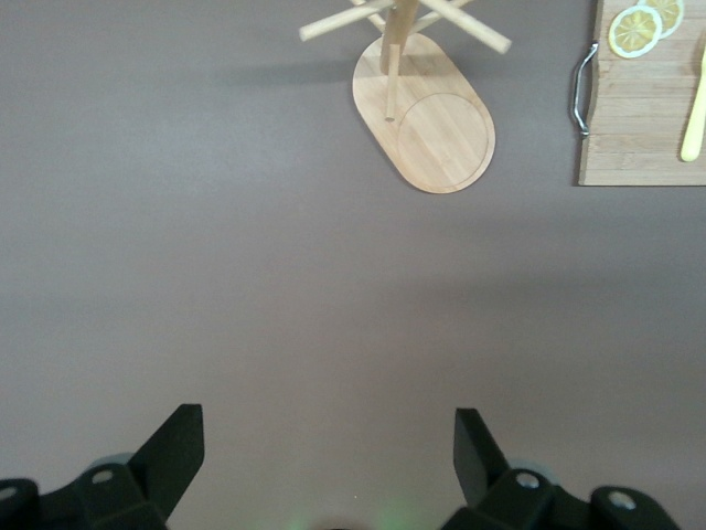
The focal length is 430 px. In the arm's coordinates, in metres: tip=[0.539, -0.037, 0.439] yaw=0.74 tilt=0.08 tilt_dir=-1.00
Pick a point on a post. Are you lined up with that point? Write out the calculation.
Post: pixel (400, 17)
Going straight down, the gripper lands at: (353, 260)
Offset right in the image ≈ 0.049 m
Offset up in the image ≈ 0.232 m
Image right, in the arm's axes = (cos(yaw), sin(yaw)) = (cos(0.74), sin(0.74)) = (0.738, 0.674)
Image up, in the arm's axes = (-sin(yaw), cos(yaw)) = (-0.674, 0.738)
Move = offset right × image right + offset up × image up = 0.049 × (0.738, 0.674) + 0.232 × (-0.674, 0.738) = (-0.120, 0.204) m
New position = tip + move = (0.539, -0.037) + (-0.120, 0.204) = (0.419, 0.167) m
Distance to move = √((-0.120)² + 0.204²) = 0.237 m
Lined up (within 0.02 m)? 0.237 ≥ 0.02, so no
